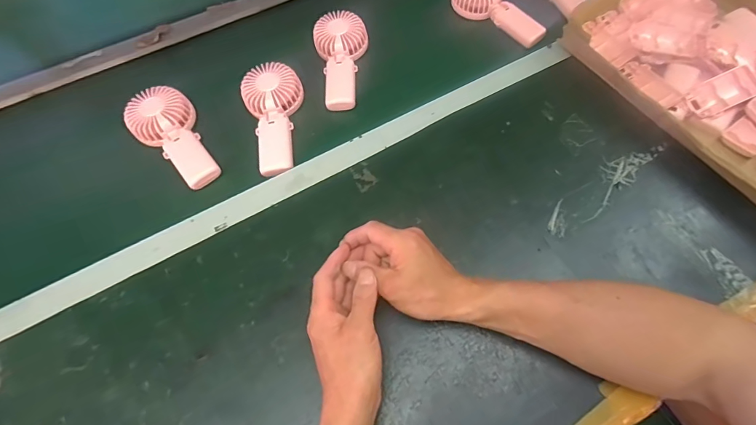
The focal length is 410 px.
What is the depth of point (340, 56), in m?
0.641
